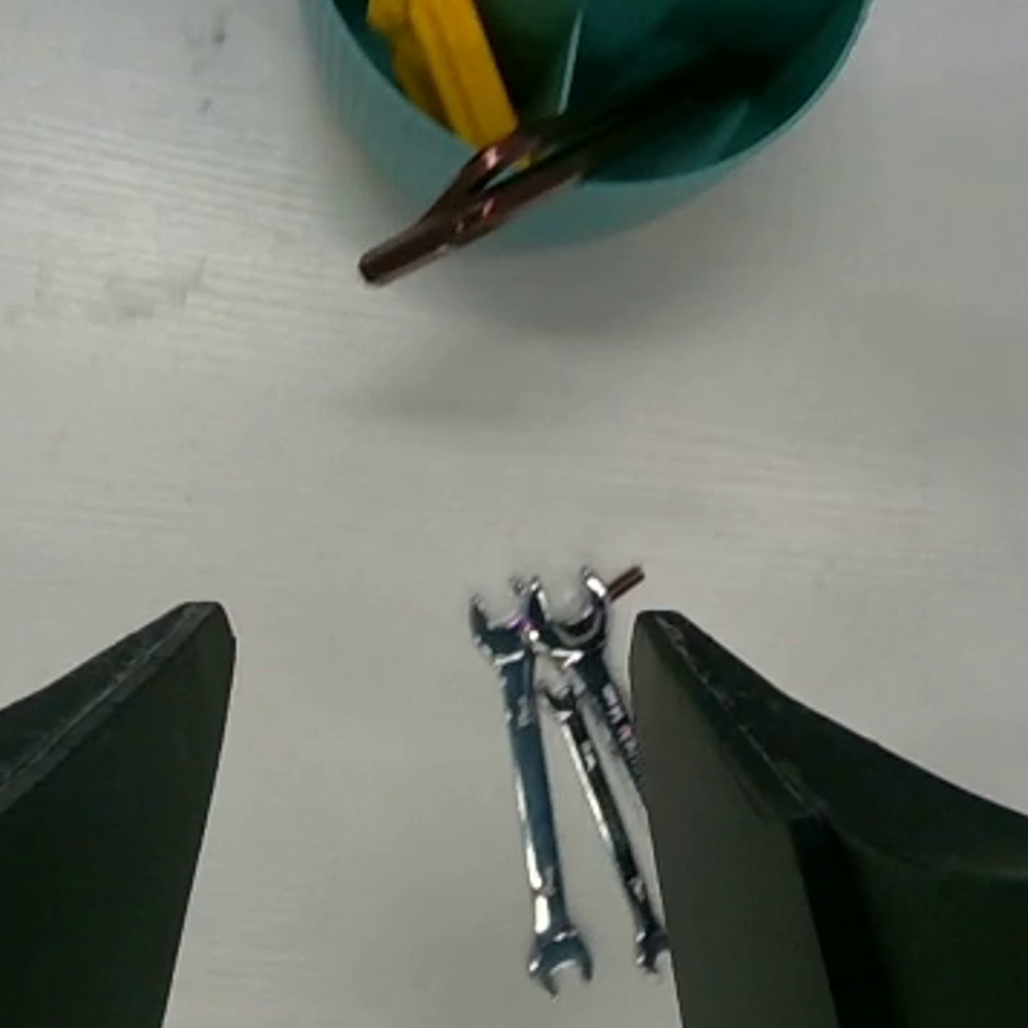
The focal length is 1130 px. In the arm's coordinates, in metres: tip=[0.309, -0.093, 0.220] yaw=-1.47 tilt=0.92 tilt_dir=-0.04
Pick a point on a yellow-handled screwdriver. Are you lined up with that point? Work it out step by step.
Yellow-handled screwdriver: at (439, 35)
Spot straight below the gripper: (340, 571)
Gap right in the image ≈ 0.018 m
Gap up in the image ≈ 0.135 m
Image right, in the arm's axes = (cos(yaw), sin(yaw)) = (cos(-1.47), sin(-1.47)) = (0.101, -0.995)
Image up, in the arm's axes = (-sin(yaw), cos(yaw)) = (0.995, 0.101)
Move = gap right * image right + gap up * image up = 0.018 * (0.101, -0.995) + 0.135 * (0.995, 0.101) = (0.136, -0.004) m
Target = tip + move = (0.309, -0.093) + (0.136, -0.004) = (0.445, -0.097) m
Distance to move = sqrt(0.136^2 + (-0.004)^2) = 0.136 m
Lined up (within 0.02 m)? 0.136 >= 0.02, so no
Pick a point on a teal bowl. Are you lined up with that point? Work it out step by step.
Teal bowl: at (706, 174)
Spot straight below the gripper: (340, 571)
Gap right in the image ≈ 0.083 m
Gap up in the image ≈ 0.100 m
Image right, in the arm's axes = (cos(yaw), sin(yaw)) = (cos(-1.47), sin(-1.47)) = (0.101, -0.995)
Image up, in the arm's axes = (-sin(yaw), cos(yaw)) = (0.995, 0.101)
Move = gap right * image right + gap up * image up = 0.083 * (0.101, -0.995) + 0.100 * (0.995, 0.101) = (0.108, -0.072) m
Target = tip + move = (0.309, -0.093) + (0.108, -0.072) = (0.417, -0.165) m
Distance to move = sqrt(0.108^2 + (-0.072)^2) = 0.130 m
Lined up (within 0.02 m)? 0.130 >= 0.02, so no
